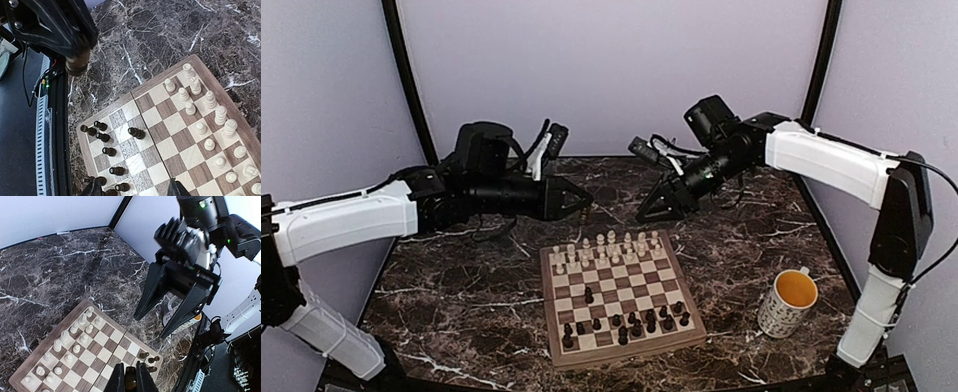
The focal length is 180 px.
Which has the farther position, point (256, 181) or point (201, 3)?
point (201, 3)

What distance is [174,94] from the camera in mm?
305

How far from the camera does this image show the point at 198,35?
1.182 ft

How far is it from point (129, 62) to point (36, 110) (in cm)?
31.7

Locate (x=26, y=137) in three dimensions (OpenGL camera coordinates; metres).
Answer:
(-0.311, -0.119, -0.472)

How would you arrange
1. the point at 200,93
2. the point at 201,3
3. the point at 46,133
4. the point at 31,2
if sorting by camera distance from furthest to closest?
the point at 46,133 > the point at 201,3 > the point at 200,93 > the point at 31,2

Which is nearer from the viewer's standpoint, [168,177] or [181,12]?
[168,177]

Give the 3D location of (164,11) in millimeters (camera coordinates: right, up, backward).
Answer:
(89, 226, -434)

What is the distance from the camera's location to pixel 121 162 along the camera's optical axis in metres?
0.297

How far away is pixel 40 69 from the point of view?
57.9 cm

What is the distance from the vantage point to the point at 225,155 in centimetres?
23.1

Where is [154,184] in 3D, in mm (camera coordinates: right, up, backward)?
(37, -135, -258)

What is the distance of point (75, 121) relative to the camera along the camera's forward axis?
414 millimetres

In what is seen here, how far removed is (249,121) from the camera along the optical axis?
0.828 feet

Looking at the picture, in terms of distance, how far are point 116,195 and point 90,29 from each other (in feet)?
0.880

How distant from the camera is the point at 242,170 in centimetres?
21.0

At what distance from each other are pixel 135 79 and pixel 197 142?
192mm

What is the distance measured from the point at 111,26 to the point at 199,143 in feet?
1.336

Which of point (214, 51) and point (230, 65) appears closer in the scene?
point (230, 65)

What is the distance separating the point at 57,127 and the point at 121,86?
7.79 inches

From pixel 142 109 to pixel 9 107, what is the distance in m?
0.559

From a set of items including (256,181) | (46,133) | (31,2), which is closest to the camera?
(31,2)

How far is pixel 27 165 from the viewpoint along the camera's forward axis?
429 mm
